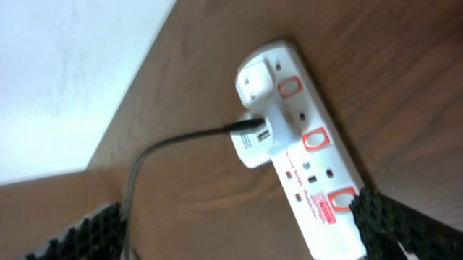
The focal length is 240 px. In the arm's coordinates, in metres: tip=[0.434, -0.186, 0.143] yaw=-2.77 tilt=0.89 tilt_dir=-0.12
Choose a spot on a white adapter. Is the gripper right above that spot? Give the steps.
White adapter: pixel (298, 141)
Where the gripper would land: (363, 164)
Offset right in the image: about -0.037 m
Offset up in the image: about 0.019 m
Image right, in the arm's axes = (cos(yaw), sin(yaw)) = (cos(-2.77), sin(-2.77)) = (-0.932, -0.363)
Image up, in the arm's axes = (-sin(yaw), cos(yaw)) = (0.363, -0.932)
Move = offset right * image right + offset up * image up = -0.037 * (-0.932, -0.363) + 0.019 * (0.363, -0.932) = (0.041, -0.004) m
Target = tip + move = (0.434, -0.186) + (0.041, -0.004) = (0.475, -0.190) m
Length of the move = sqrt(0.041^2 + (-0.004)^2) = 0.041 m
Lined up (within 0.02 m)? 0.041 >= 0.02, so no
